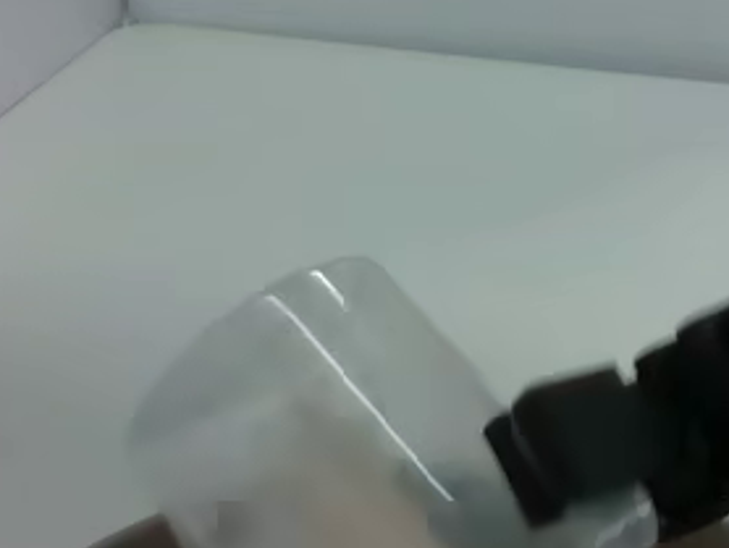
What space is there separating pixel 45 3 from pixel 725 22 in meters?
0.346

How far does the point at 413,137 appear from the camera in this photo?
77.0cm

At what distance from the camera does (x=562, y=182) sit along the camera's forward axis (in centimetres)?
72.7

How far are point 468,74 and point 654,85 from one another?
9.5 centimetres

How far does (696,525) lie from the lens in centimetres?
36.5

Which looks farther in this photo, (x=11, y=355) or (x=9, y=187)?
(x=9, y=187)

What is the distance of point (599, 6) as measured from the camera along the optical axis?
33.06 inches

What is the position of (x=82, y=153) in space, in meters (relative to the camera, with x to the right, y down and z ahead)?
(-0.133, -0.057, 0.748)

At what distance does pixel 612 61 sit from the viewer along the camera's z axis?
85.1 centimetres

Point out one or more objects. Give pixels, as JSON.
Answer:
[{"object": "cup", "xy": [342, 410]}]

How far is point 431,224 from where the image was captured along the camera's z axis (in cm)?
68.9

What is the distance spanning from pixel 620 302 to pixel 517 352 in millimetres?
58

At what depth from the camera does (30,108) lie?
79.5 cm

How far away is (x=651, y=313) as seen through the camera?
0.623 meters

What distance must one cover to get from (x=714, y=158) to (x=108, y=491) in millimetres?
359

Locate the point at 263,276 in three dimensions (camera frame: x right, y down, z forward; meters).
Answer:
(-0.041, 0.001, 0.643)

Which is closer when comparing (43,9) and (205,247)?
(205,247)

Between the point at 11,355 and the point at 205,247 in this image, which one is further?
the point at 205,247
